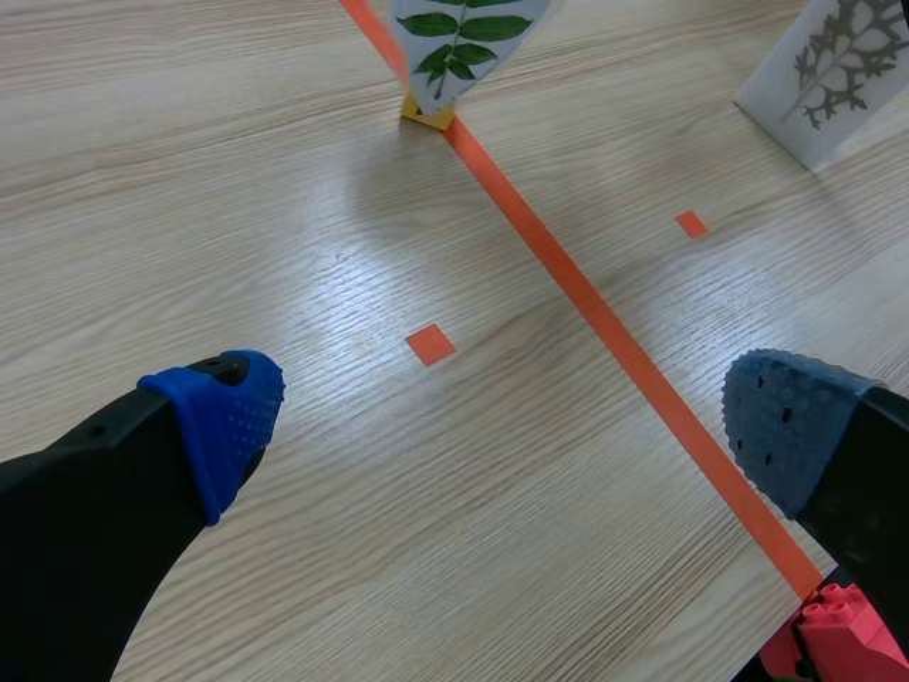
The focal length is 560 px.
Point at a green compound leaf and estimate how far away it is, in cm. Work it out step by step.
Position in the image: (431, 24)
Edges: (401, 24), (458, 24)
Apparent size = 458 - 401 = 57 px
Physical size ≈ 3.0 cm
Distance = focal length · physical size / apparent size = 560 · 3.0 / 57 = 29.5 cm
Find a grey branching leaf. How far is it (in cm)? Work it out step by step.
Position in the image: (834, 43)
Edges: (810, 38), (869, 79)
Apparent size = √((869 - 810)² + (79 - 38)²) = 72 px
Physical size ≈ 5.1 cm
Distance = focal length · physical size / apparent size = 560 · 5.1 / 72 = 39.7 cm
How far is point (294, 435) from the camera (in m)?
0.262
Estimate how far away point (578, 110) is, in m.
0.410
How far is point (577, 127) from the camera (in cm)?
40.2
